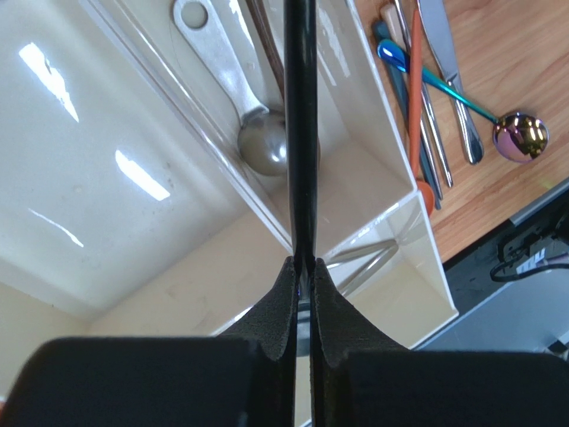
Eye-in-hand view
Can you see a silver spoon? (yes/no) Yes.
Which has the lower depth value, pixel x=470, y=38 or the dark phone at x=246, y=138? I can't see the dark phone here.
